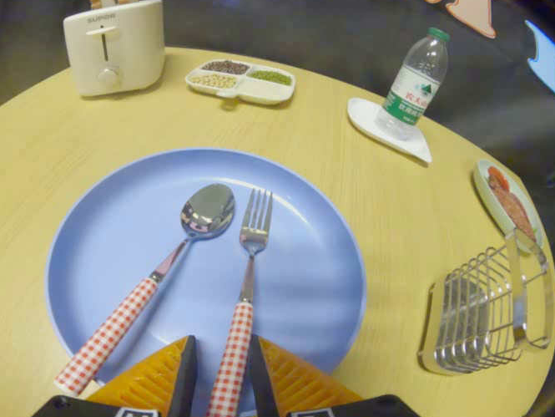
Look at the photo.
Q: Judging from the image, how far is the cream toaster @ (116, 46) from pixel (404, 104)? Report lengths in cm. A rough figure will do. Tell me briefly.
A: I get 40 cm.
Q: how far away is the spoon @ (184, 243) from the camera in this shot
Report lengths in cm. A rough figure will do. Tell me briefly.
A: 19 cm or so.
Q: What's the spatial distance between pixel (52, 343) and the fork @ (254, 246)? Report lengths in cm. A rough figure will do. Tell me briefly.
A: It comes to 18 cm.
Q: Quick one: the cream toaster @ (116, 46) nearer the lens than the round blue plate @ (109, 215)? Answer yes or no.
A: No
